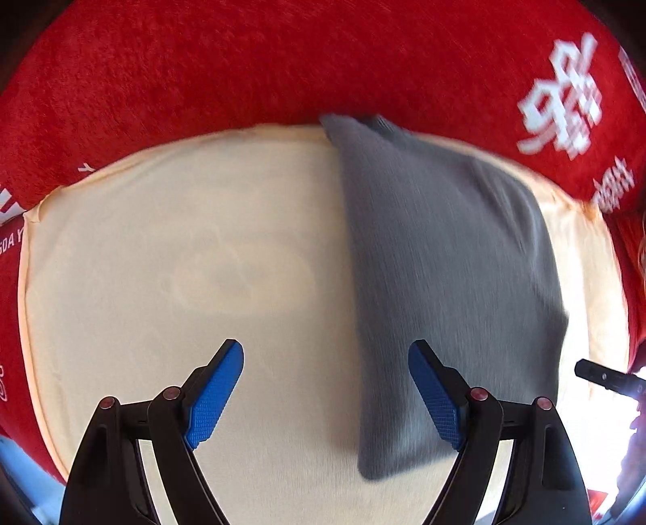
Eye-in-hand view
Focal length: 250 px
### Does the camera see the spot at pixel x=292, y=419 from a shorter distance than the spot at pixel x=235, y=330? Yes or no?
yes

### Does the camera see the spot at pixel x=323, y=232 from a shorter distance than the spot at pixel x=489, y=418? Yes or no?
no

### Does the camera see the spot at pixel x=278, y=365 from a shorter distance than the spot at pixel x=178, y=238? Yes or no?
yes

### Give the depth of the spot at pixel x=139, y=276 relative to the camera.
about 18.8 centimeters

### How far apart, point to point, are the spot at pixel x=178, y=238 and the spot at pixel x=278, y=365?
about 14.4 centimeters

### I want to know how far the spot at pixel x=292, y=419 is from the spot at pixel x=489, y=418.
about 13.6 centimeters

